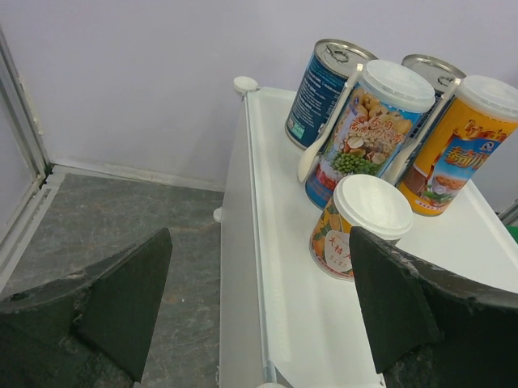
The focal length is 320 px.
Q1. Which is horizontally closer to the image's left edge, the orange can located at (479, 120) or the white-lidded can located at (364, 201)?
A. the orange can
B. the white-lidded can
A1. B

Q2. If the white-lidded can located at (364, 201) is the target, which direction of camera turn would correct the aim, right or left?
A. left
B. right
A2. B

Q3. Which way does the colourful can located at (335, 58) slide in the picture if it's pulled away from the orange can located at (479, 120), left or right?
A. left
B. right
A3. A

